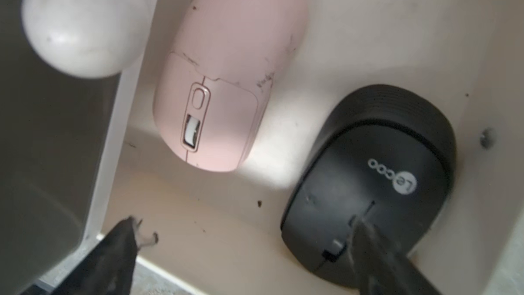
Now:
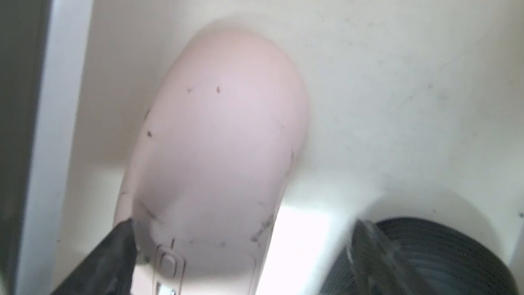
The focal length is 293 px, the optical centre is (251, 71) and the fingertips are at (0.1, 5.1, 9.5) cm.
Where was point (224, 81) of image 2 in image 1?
out of view
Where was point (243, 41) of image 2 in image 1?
out of view
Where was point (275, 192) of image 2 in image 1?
[278, 57]
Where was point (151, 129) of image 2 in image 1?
[196, 5]
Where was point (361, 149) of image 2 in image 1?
[350, 42]
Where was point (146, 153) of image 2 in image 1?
[191, 20]
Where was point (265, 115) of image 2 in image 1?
[277, 4]
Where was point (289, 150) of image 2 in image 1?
[291, 32]
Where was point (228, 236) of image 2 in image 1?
[241, 79]
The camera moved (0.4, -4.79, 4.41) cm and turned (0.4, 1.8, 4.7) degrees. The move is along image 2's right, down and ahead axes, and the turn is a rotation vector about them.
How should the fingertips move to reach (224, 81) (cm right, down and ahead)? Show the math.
In image 1: out of view, so can't triangulate
Depth by eye ~ 9.8 cm
Right of the camera = (x - centre x) * depth / focal length = (224 - 251) * 9.8 / 293 = -0.9 cm
Down from the camera = (y - centre y) * depth / focal length = (81 - 71) * 9.8 / 293 = 0.3 cm
Offset = (right, down, depth) - fingertips = (-0.9, 0.3, 9.8) - (0.1, 5.1, 9.5) = (-1.0, -4.8, 0.3) cm
Would closing now pinch that exact spot? no
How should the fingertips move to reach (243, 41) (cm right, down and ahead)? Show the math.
In image 1: out of view, so can't triangulate
Depth by eye ~ 11.0 cm
Right of the camera = (x - centre x) * depth / focal length = (243 - 251) * 11.0 / 293 = -0.3 cm
Down from the camera = (y - centre y) * depth / focal length = (41 - 71) * 11.0 / 293 = -1.1 cm
Offset = (right, down, depth) - fingertips = (-0.3, -1.1, 11.0) - (0.1, 5.1, 9.5) = (-0.4, -6.2, 1.5) cm
Would closing now pinch that exact spot? no
